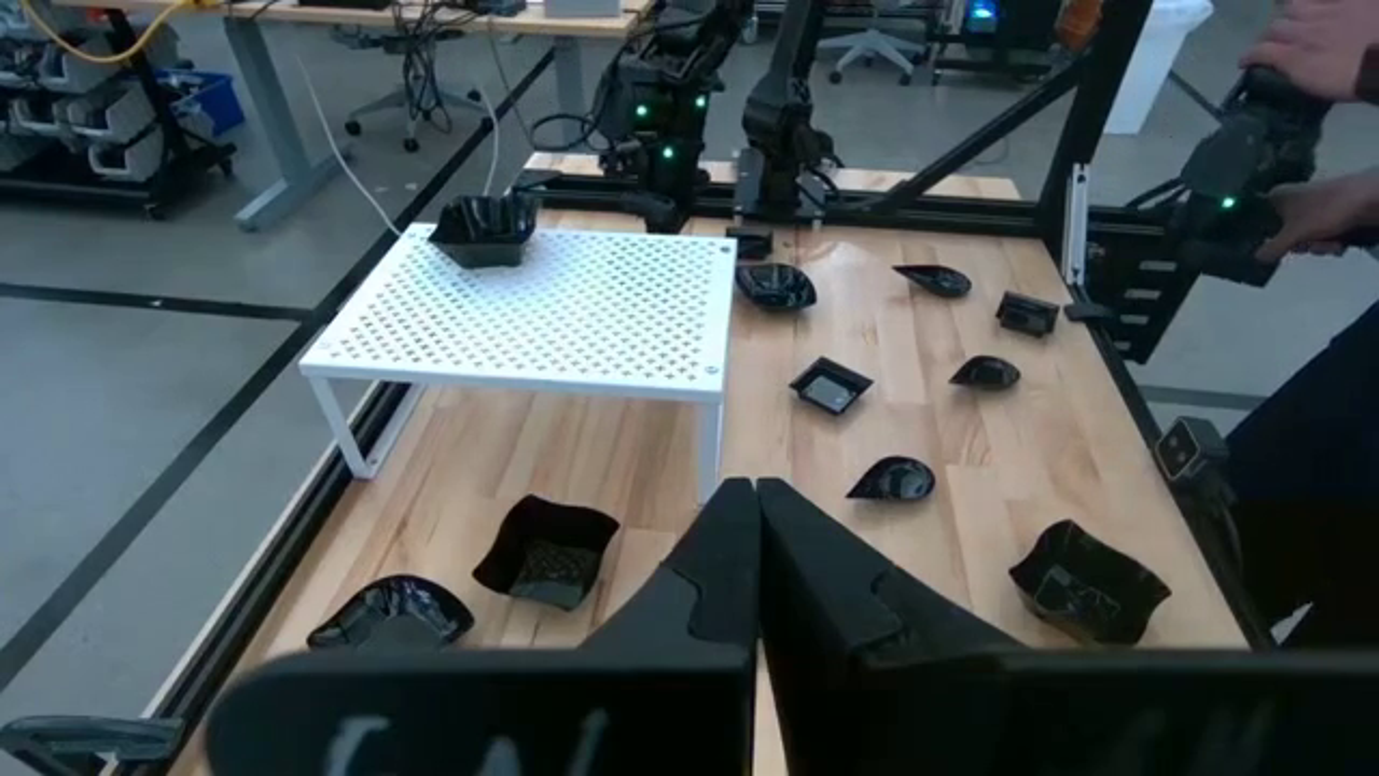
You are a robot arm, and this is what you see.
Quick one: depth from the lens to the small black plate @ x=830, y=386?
The small black plate @ x=830, y=386 sits about 70 cm away.
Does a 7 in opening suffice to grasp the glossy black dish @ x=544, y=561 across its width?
yes
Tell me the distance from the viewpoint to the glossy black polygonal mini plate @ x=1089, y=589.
I'd say 51 cm.
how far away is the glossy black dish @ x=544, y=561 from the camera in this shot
Approximately 53 cm.
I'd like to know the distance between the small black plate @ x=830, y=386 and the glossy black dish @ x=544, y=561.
About 33 cm apart.
